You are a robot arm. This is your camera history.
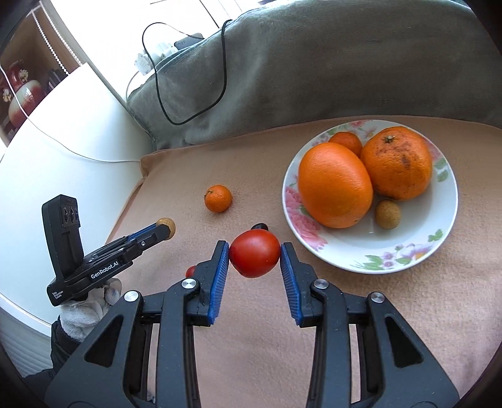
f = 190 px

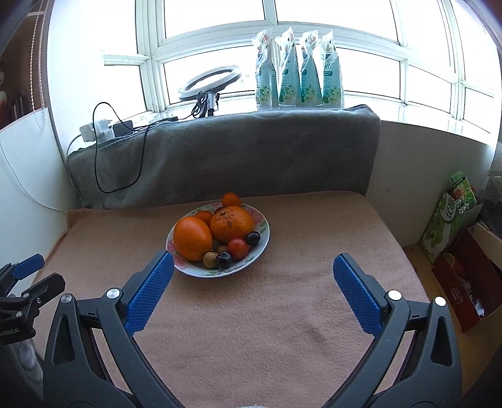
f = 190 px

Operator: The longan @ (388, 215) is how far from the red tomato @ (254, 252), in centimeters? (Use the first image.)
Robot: 11.4
